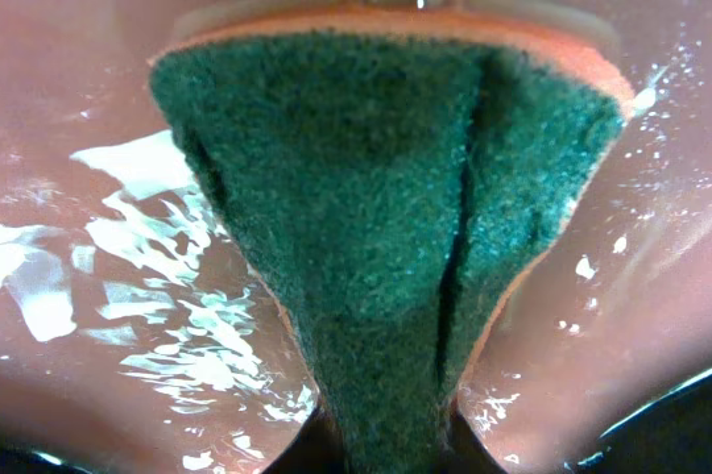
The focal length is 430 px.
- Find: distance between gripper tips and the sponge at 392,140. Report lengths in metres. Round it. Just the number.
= 0.06
